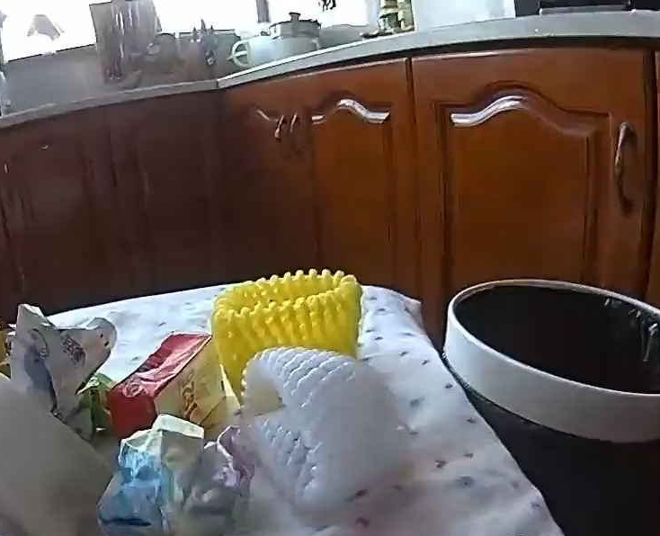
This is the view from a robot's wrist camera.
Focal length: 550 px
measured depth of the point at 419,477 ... 25 centimeters
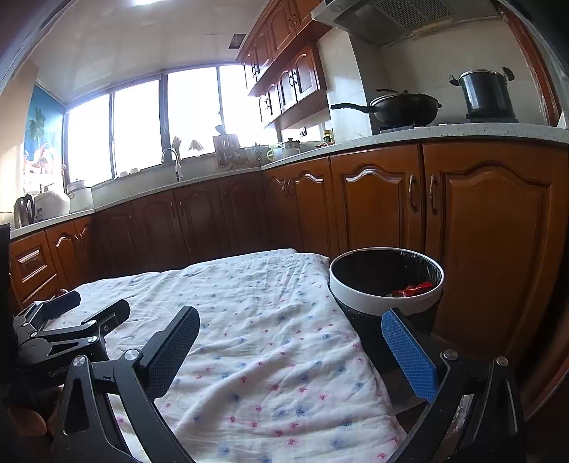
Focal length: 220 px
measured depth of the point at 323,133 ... 169 centimeters
